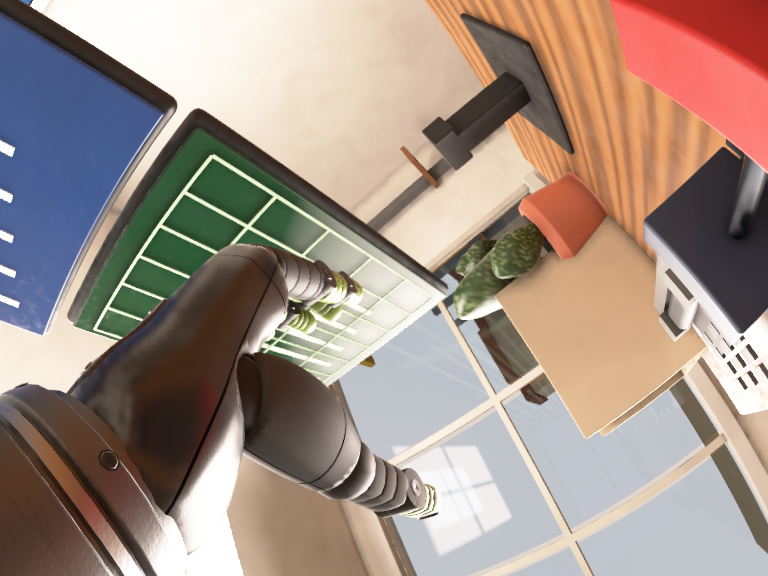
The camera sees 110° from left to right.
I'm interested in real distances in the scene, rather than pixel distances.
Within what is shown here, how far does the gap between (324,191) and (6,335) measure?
2786mm

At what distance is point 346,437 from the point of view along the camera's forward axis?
4.24 inches

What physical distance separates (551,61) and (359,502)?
65.9 cm

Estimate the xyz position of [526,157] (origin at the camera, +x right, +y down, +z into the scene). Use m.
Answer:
(0.495, -0.453, 1.279)

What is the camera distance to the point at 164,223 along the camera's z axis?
0.632m

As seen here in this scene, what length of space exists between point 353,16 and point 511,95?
2.364 m

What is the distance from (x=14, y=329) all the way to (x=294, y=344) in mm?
1852

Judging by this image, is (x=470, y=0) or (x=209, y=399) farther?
(x=470, y=0)

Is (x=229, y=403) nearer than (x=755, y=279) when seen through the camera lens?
Yes

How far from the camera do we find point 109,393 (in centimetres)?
6.4

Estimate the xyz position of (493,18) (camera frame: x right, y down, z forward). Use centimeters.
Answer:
(19.4, -47.7, 57.8)

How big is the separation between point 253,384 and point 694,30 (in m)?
0.188

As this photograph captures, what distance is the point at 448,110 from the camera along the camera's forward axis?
3322mm

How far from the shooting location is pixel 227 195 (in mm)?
647

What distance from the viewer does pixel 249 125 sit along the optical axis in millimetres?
2774

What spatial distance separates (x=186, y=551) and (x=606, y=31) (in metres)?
0.528

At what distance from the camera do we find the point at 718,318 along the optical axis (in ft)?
0.796

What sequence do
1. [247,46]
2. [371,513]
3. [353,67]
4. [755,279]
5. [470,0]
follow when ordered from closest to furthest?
[755,279], [470,0], [247,46], [371,513], [353,67]

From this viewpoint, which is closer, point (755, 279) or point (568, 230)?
point (755, 279)

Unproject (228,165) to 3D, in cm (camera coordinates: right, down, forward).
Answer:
(-25.4, -20.0, 60.0)

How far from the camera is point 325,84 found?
2756 millimetres

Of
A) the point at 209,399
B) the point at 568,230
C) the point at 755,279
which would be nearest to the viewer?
the point at 209,399

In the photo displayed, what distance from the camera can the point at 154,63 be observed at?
2109 millimetres
